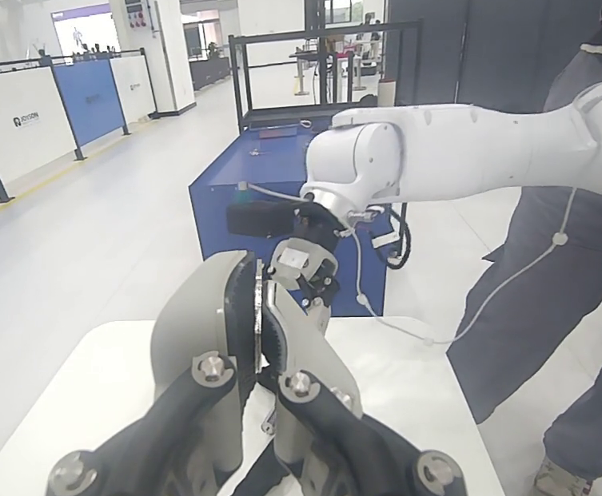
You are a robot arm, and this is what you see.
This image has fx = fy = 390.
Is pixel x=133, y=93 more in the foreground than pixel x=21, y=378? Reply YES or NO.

NO

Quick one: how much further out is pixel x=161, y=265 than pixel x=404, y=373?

5.2ft

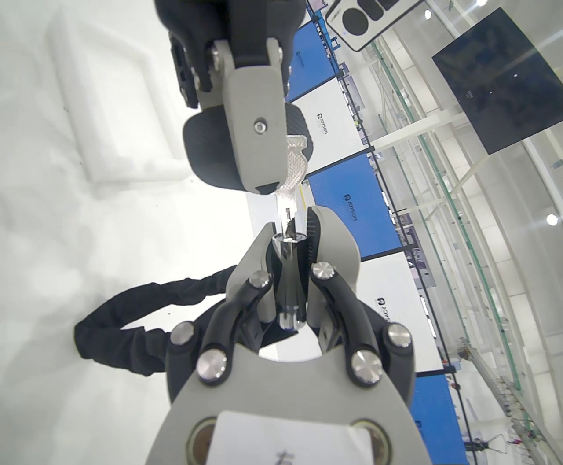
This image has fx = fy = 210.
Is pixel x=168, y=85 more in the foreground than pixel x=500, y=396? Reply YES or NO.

YES

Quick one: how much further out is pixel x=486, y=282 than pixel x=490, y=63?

5.2ft

